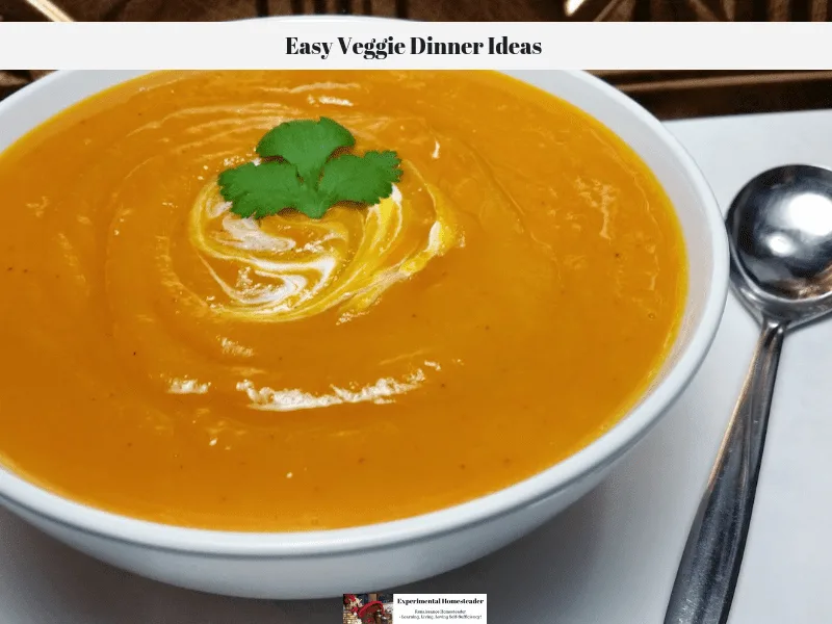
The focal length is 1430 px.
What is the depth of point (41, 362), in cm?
26.5
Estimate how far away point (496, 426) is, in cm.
25.4
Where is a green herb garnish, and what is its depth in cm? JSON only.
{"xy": [308, 172], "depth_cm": 30.1}
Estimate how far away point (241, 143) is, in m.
0.317
